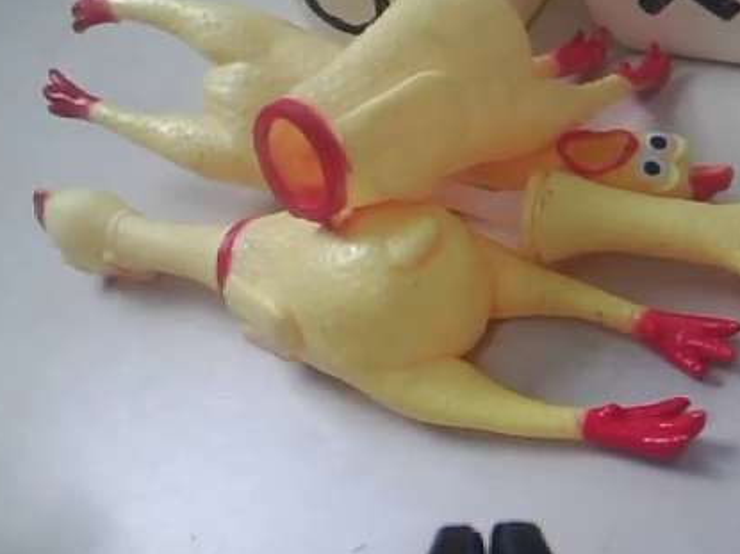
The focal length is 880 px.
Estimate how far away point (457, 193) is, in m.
0.387
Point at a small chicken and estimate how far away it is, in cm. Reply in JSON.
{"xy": [384, 301], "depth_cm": 33.5}
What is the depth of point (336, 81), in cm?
32.4
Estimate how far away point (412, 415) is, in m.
0.363
